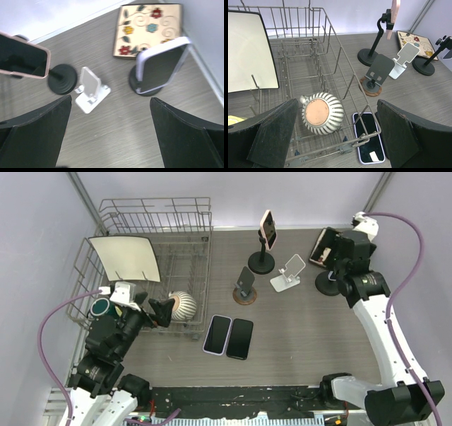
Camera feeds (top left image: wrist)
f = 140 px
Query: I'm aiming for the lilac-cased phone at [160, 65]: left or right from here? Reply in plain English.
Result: To grasp the lilac-cased phone at [160, 65], the jaws have to slide right.
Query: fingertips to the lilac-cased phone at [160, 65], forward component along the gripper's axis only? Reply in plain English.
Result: Projected onto the approach axis, the distance from the fingertips to the lilac-cased phone at [160, 65] comes to 0.077m.
